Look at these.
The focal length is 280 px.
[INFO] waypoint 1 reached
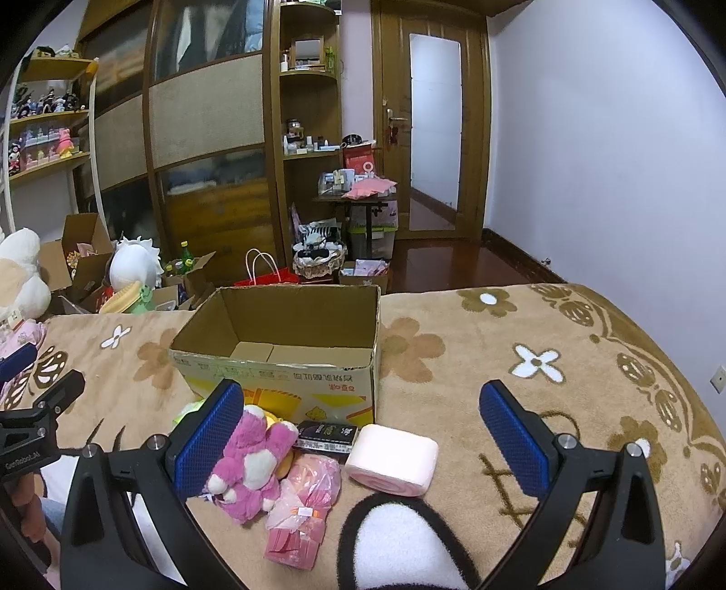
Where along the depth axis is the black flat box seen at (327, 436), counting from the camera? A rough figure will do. About 0.26 m from the camera.
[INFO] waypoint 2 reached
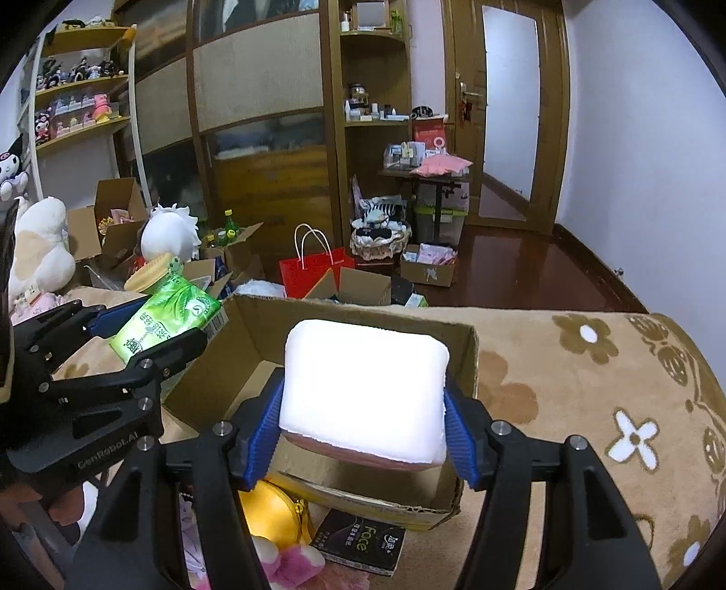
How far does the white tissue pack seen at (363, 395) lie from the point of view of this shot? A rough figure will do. 0.10 m.
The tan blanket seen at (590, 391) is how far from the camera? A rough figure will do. I'd say 0.24 m.
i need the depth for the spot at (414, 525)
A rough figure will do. Roughly 0.15 m.
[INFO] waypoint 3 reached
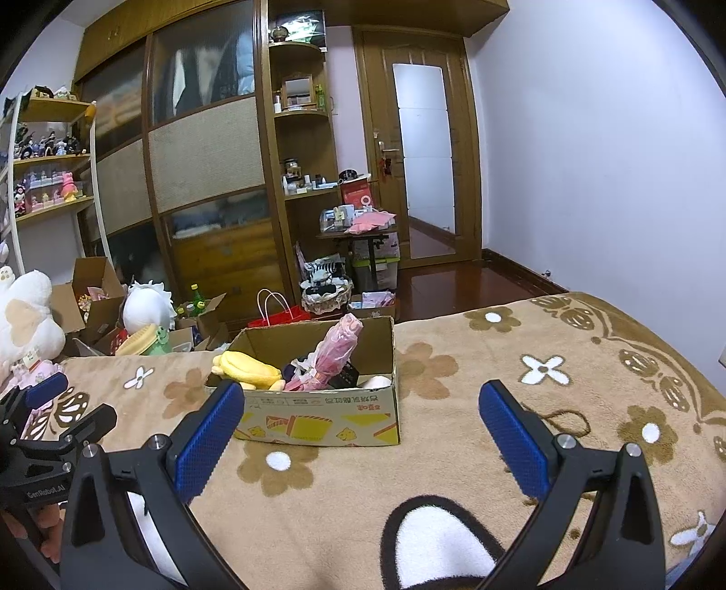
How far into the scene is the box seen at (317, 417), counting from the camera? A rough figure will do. 0.30 m or so.
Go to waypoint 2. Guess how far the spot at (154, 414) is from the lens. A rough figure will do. Estimated at 0.08 m.
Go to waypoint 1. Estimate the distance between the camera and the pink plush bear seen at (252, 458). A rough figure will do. Roughly 0.20 m.
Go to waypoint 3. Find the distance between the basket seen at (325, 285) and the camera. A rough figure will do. 1.41 m, roughly.
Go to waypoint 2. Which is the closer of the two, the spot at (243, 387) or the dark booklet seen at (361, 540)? That would be the dark booklet seen at (361, 540).
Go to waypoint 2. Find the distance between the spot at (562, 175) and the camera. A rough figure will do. 1.46 m or so.
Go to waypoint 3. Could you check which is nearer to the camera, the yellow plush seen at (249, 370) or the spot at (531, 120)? The yellow plush seen at (249, 370) is the nearer one.
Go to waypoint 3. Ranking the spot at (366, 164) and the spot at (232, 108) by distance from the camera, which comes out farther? The spot at (366, 164), it's more distant.
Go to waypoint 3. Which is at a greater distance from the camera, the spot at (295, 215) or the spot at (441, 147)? I'd go with the spot at (441, 147).
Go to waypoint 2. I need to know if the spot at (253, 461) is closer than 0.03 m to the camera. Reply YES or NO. NO.
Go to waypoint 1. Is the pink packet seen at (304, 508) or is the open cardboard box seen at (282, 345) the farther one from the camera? That would be the open cardboard box.
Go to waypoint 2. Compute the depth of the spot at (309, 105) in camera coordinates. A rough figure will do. Its depth is about 0.95 m.
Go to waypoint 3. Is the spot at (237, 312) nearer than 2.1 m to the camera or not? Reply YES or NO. YES.
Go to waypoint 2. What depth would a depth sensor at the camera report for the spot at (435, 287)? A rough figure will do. Looks like 1.24 m.
